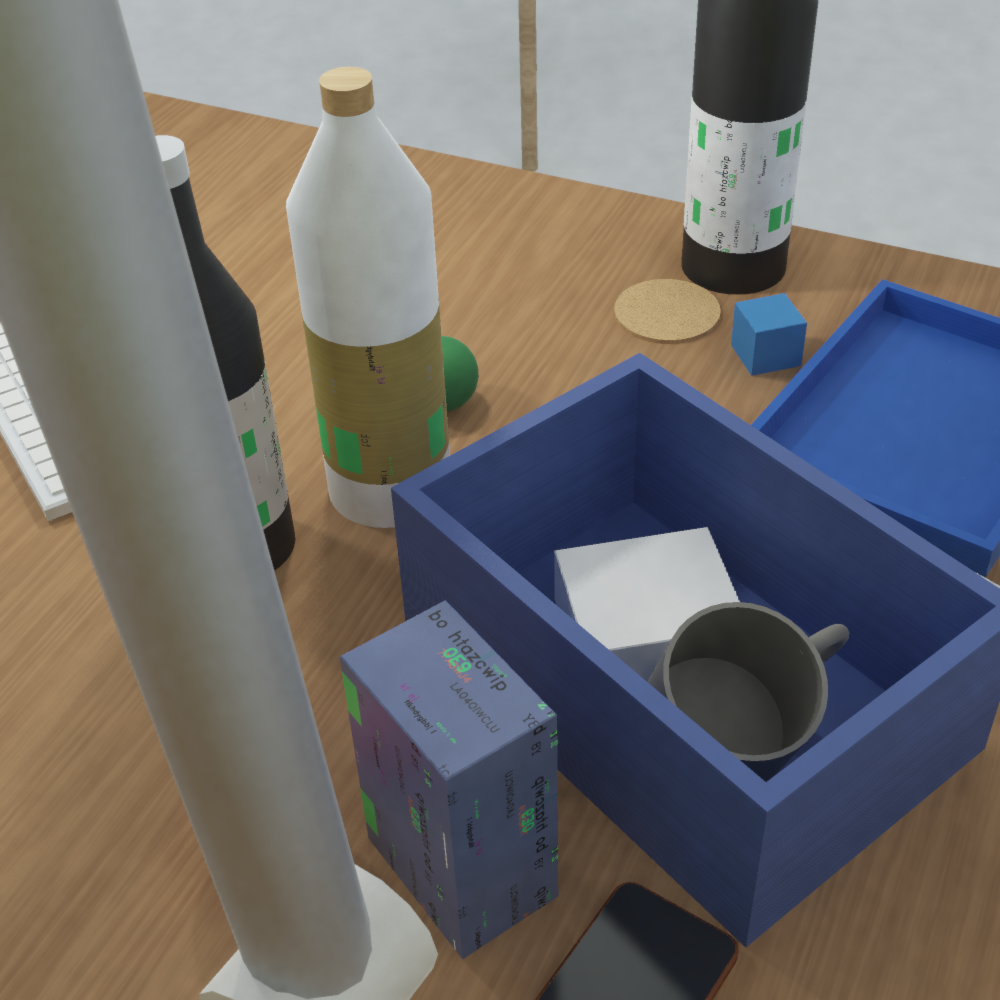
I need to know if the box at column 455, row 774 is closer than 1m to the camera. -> Yes.
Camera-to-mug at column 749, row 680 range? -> The mug at column 749, row 680 sits about 0.839m away.
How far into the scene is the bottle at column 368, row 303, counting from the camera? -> Roughly 0.878m from the viewpoint.
